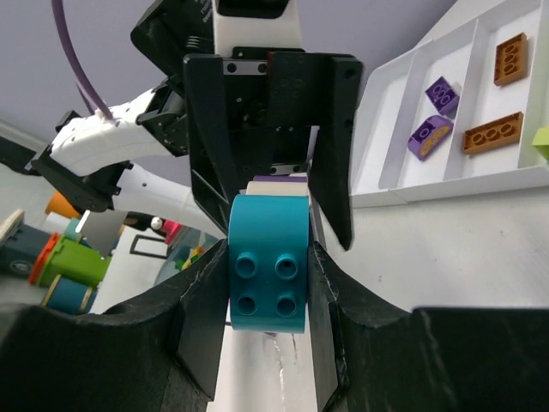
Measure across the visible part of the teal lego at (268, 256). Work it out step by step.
Actual size ~ 5.7 cm
Endpoints: (268, 196), (268, 331)
Size in pixels = 331 - 196 = 135 px
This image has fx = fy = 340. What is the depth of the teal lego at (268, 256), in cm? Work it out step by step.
Distance = focal length * actual size / size in pixels = 340 * 5.7 / 135 = 14.4 cm
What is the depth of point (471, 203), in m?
0.385
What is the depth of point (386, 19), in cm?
64.1
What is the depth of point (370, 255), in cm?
48.7
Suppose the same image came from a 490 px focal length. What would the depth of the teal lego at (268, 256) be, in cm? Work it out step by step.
Distance = focal length * actual size / size in pixels = 490 * 5.7 / 135 = 20.7 cm
